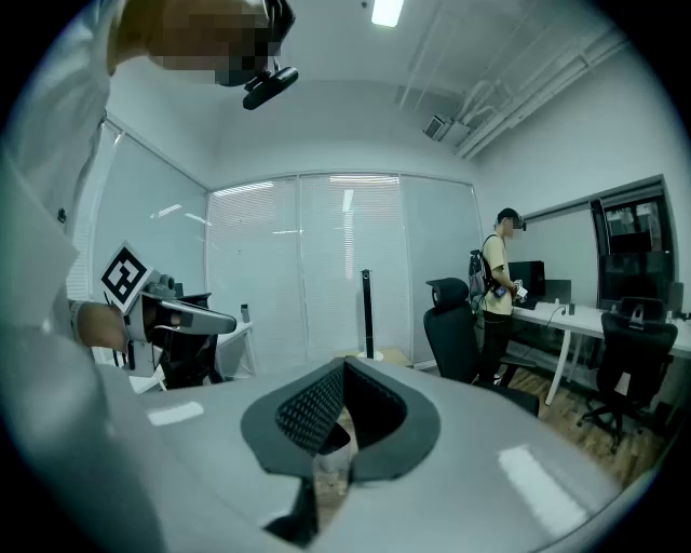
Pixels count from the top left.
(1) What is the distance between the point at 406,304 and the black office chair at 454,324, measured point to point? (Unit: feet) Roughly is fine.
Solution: 3 feet
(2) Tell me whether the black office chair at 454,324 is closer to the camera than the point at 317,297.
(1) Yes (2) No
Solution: 1
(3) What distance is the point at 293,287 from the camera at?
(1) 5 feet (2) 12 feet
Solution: 1
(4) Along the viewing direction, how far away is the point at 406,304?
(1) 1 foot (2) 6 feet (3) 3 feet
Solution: 2
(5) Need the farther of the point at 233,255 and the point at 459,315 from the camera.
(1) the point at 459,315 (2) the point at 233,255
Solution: 2
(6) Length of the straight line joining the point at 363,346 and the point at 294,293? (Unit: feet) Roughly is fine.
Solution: 3 feet
